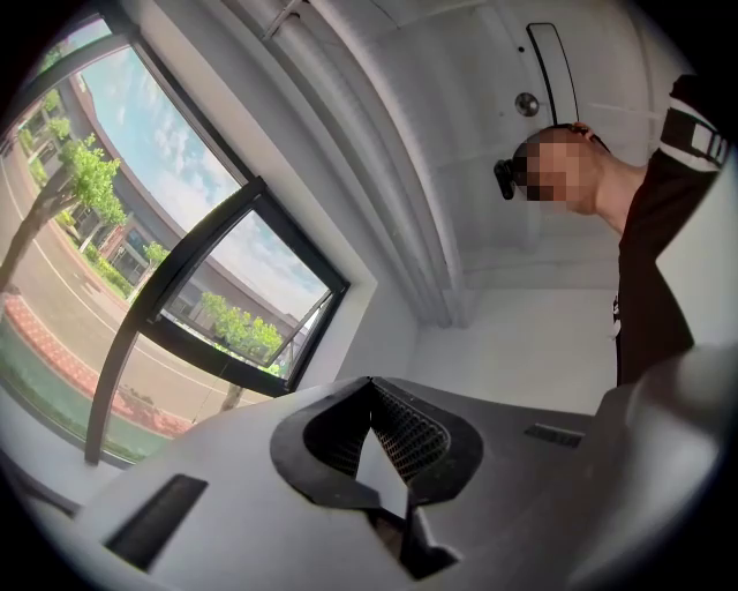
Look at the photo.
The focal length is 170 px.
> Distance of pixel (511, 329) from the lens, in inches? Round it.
55 in
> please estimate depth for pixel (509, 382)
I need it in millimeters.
1160 mm
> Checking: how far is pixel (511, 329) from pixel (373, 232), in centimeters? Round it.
159 cm
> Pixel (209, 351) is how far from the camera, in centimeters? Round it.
61 cm
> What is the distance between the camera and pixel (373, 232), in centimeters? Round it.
111 cm
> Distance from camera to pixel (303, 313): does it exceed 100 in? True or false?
False
